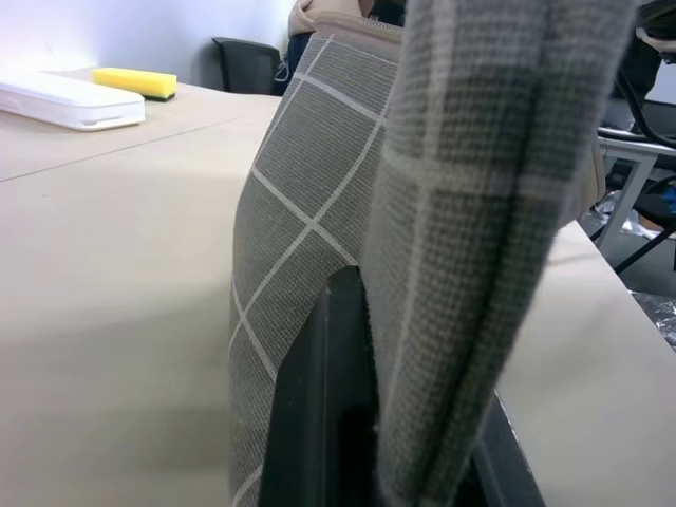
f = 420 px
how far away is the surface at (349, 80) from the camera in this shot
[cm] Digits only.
11.0
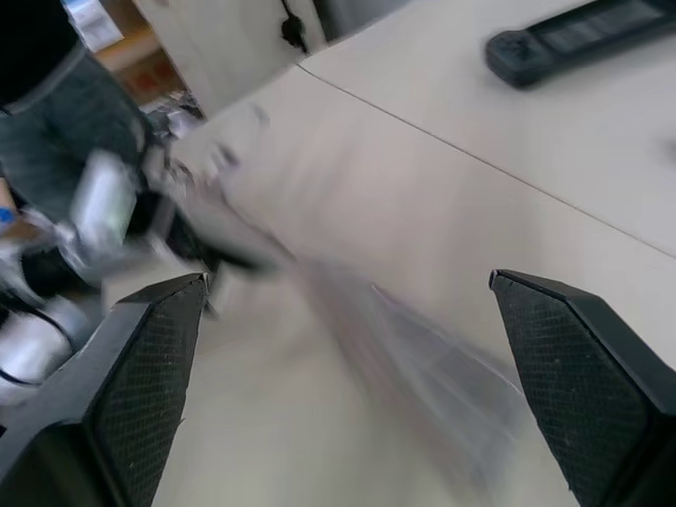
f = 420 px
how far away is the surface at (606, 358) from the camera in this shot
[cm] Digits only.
6.3
